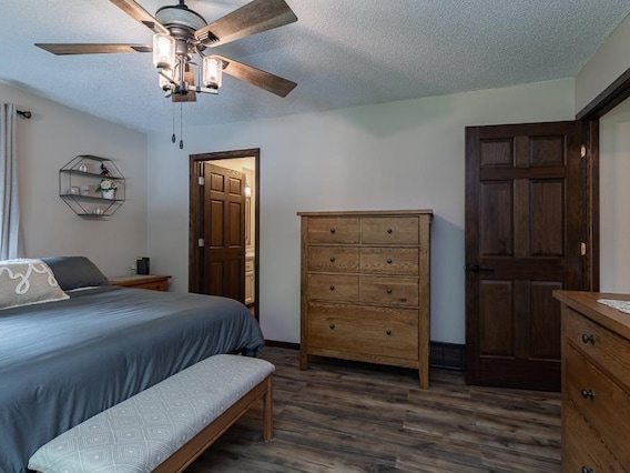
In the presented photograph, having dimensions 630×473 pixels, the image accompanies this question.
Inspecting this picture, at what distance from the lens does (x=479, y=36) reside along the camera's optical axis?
2177 mm

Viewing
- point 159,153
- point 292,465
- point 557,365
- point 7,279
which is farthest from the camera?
point 159,153

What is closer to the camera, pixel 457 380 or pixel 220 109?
pixel 457 380

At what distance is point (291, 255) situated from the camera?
3.62 meters

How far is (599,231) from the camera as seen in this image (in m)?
2.62

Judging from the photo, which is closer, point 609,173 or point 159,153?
point 609,173

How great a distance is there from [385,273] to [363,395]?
0.92 metres

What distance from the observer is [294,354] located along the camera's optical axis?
343 cm

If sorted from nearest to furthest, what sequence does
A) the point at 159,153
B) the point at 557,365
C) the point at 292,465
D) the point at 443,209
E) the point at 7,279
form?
1. the point at 292,465
2. the point at 7,279
3. the point at 557,365
4. the point at 443,209
5. the point at 159,153

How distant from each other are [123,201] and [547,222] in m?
4.18

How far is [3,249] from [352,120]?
10.5 feet

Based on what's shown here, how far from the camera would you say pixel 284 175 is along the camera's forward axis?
366 cm

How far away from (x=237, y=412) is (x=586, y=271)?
2612mm

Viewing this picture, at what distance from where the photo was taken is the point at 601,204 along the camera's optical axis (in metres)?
2.68

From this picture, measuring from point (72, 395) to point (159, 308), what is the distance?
847 mm

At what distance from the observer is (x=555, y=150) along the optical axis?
2.62 meters

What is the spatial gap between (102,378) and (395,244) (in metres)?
2.09

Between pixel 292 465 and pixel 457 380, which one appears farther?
pixel 457 380

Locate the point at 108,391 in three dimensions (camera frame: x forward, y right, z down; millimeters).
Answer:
(1386, -834, 624)

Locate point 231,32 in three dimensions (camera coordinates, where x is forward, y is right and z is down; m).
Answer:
(1.65, -0.40, -0.98)

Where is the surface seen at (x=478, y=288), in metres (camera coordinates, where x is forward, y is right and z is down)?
(2.75, 1.29, 0.41)

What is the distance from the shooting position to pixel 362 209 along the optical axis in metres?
3.37

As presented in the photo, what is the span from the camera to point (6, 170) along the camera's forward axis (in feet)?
9.11
